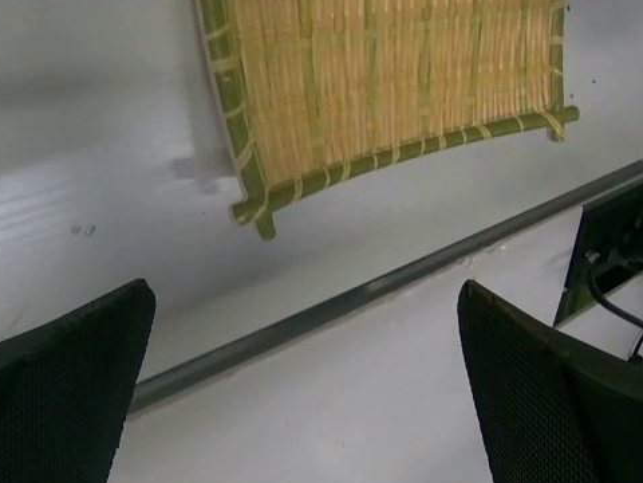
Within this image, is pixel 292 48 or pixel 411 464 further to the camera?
pixel 411 464

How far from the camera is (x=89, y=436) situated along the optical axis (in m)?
0.109

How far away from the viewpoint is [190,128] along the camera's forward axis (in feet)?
0.671

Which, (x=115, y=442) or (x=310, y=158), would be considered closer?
(x=115, y=442)

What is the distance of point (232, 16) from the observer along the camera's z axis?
187mm

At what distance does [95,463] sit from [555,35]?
298mm

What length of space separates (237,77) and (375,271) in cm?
15.1

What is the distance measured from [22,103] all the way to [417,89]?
0.173 meters

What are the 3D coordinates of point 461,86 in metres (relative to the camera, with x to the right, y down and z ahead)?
(0.073, -0.081, 0.272)

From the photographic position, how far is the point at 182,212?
0.218 metres

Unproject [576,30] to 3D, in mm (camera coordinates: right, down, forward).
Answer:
(158, -130, 319)

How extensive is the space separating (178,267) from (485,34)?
0.193 metres

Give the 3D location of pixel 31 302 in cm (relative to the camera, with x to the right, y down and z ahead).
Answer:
(-10.9, 2.3, 19.8)

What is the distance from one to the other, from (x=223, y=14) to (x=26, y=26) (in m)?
0.063

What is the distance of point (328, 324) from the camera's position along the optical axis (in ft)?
0.958

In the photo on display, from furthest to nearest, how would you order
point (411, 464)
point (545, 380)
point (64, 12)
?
point (411, 464)
point (64, 12)
point (545, 380)

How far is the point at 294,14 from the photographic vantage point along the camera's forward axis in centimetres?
20.4

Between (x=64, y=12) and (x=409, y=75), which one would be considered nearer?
(x=64, y=12)

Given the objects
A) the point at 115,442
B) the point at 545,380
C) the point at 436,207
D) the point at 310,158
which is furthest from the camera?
the point at 436,207

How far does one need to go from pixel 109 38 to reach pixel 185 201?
69 mm

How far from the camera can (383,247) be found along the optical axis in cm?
30.1

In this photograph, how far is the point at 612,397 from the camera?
0.227ft

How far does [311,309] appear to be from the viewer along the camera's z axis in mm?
287
